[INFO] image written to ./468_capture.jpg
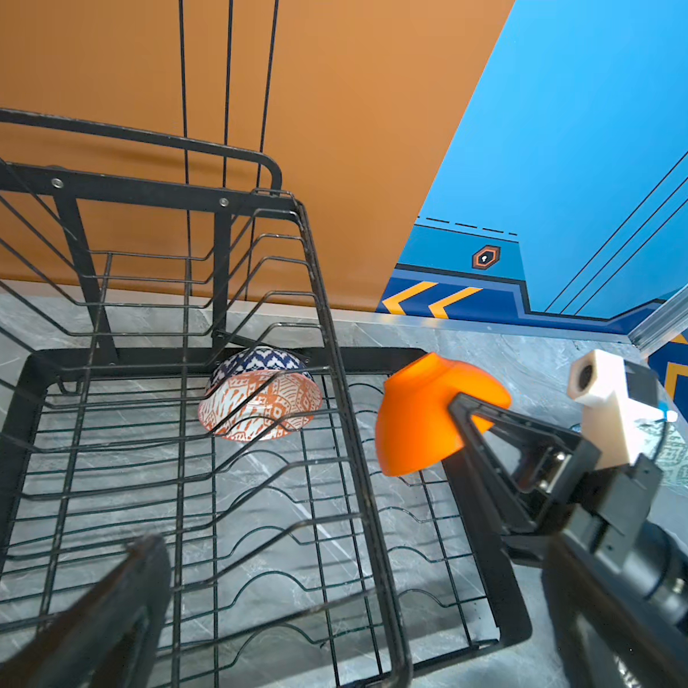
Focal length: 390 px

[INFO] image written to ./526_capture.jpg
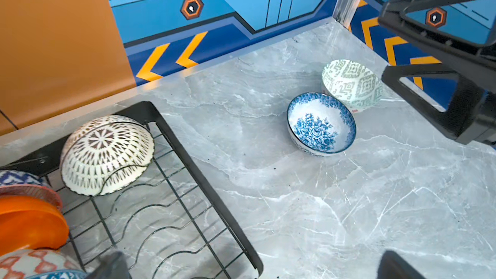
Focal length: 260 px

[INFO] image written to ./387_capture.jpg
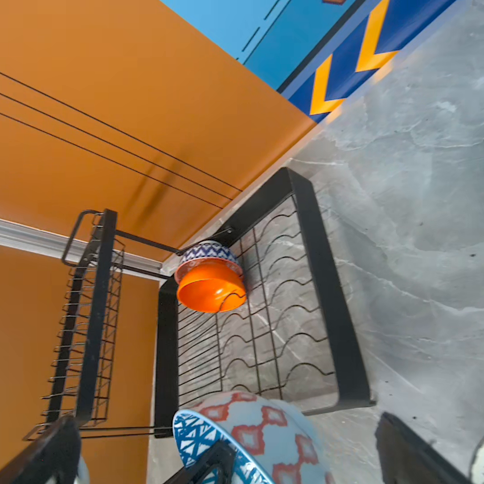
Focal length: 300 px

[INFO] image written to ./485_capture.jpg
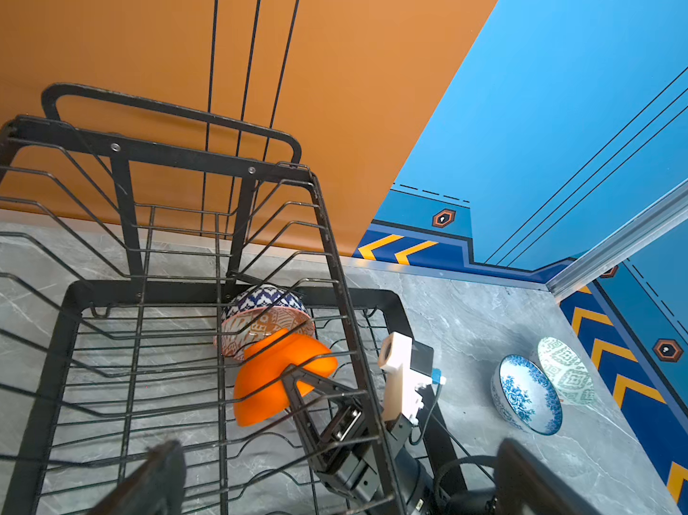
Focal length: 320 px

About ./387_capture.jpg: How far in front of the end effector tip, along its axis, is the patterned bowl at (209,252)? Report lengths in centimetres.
Approximately 36.7 centimeters
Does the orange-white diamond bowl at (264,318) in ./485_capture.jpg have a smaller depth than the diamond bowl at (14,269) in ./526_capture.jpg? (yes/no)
No
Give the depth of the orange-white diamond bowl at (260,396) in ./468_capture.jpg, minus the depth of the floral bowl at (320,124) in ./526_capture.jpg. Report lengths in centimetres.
-13.0 centimeters
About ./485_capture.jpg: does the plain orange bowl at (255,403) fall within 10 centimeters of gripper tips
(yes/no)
No
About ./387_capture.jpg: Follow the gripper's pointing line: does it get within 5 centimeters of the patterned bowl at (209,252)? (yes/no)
No
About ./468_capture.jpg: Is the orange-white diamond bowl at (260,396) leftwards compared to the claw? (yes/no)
Yes
